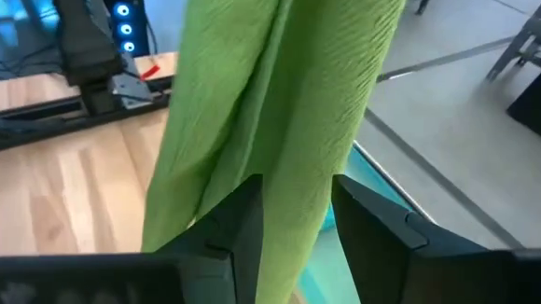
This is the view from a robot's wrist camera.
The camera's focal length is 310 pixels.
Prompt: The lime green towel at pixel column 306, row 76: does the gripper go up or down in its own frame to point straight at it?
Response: up

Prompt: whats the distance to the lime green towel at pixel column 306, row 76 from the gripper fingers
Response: 1.6 inches

